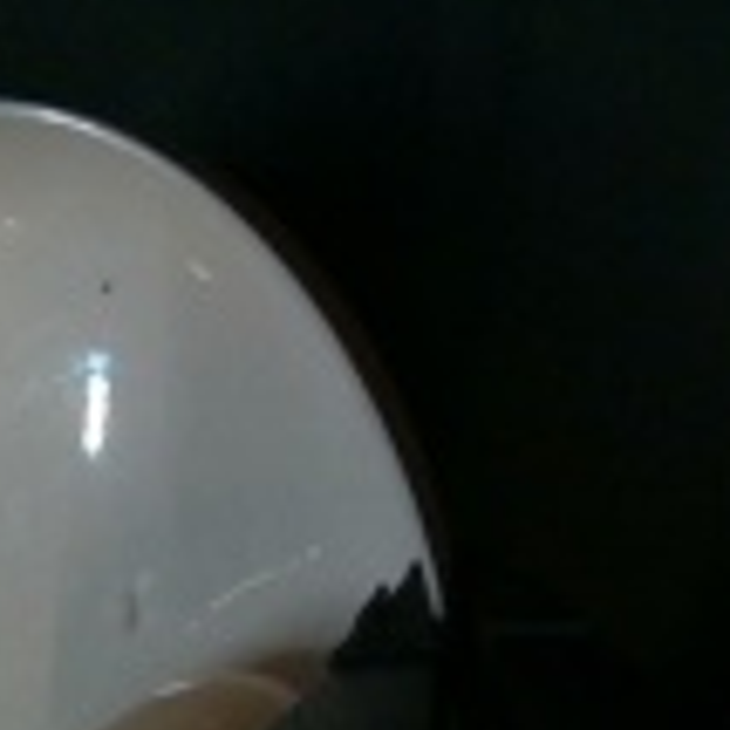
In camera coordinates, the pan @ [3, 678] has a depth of 15.7 cm.
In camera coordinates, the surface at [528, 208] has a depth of 15.3 cm.
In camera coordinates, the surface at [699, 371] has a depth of 15.0 cm.
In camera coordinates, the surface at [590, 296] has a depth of 15.2 cm.
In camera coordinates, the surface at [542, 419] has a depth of 15.5 cm.
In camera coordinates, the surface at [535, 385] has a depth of 15.5 cm.
